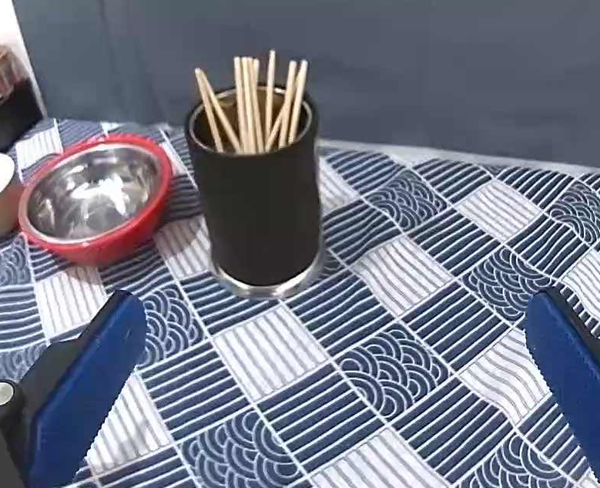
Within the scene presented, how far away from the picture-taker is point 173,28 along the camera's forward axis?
1.699 ft

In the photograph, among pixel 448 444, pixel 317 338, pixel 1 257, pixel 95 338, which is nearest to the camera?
pixel 95 338

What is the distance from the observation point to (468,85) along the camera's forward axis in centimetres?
48.6

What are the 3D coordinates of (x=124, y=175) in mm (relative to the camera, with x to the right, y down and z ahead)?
(-203, -73, 517)

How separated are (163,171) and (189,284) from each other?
0.405 ft

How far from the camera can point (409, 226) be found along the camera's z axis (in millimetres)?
498

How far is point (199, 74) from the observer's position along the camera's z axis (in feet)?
1.225

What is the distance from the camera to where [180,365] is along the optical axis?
402 millimetres

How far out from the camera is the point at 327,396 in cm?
37.7

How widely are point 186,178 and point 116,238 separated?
0.159m

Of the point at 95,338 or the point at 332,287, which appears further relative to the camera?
the point at 332,287

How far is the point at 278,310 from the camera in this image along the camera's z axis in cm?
43.7

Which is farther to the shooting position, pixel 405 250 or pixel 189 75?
pixel 189 75

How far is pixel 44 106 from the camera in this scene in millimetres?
678

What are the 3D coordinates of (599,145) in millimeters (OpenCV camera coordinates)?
(373, -109, 496)

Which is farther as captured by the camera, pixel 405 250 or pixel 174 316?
pixel 405 250

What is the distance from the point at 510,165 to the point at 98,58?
1.871ft

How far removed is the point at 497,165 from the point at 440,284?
20.2 cm

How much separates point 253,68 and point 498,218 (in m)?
0.312

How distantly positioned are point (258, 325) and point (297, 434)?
0.359 ft

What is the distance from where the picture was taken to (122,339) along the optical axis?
11.0cm

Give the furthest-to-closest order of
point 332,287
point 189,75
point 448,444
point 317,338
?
1. point 189,75
2. point 332,287
3. point 317,338
4. point 448,444

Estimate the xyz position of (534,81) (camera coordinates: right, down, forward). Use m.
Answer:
(0.263, -0.174, 0.459)
